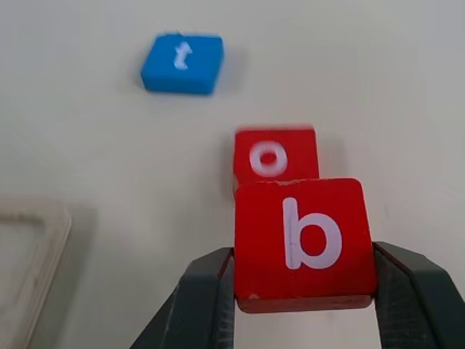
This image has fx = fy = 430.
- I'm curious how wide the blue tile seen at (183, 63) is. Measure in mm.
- 33 millimetres, roughly.
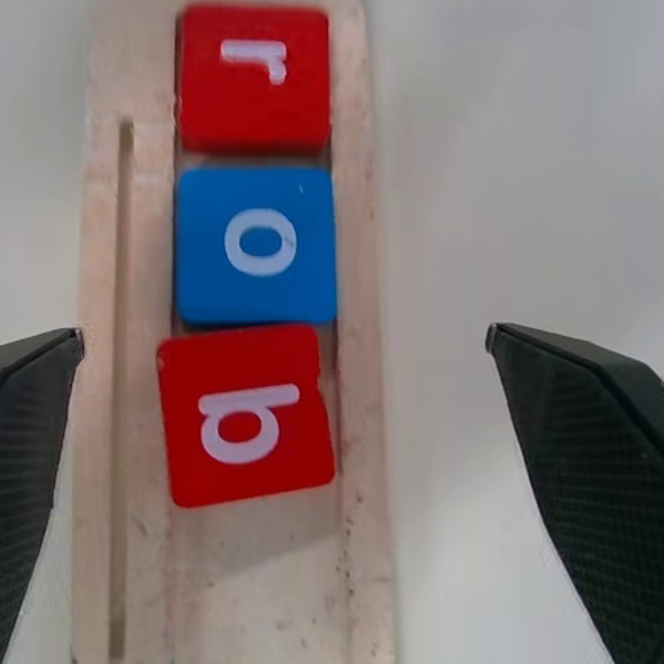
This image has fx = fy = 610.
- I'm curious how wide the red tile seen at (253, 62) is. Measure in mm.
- 31 millimetres, roughly.
